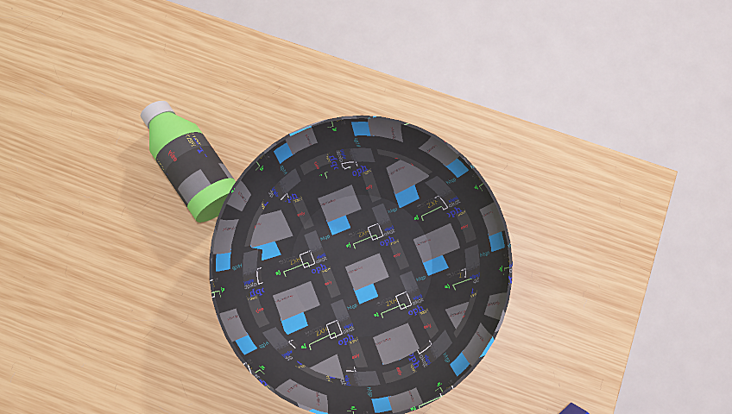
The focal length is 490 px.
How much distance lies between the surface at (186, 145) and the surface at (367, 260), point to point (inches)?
8.1
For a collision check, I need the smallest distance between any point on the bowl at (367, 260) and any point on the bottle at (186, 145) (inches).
0.9
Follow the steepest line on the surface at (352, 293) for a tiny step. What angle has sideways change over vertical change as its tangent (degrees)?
90
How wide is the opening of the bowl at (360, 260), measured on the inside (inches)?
9.8
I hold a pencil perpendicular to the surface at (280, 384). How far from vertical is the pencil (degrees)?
75
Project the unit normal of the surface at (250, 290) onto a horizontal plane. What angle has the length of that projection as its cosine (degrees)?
38
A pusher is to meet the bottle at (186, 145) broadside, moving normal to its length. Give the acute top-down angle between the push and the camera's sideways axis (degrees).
36
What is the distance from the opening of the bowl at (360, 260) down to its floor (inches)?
3.1
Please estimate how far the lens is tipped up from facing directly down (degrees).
9
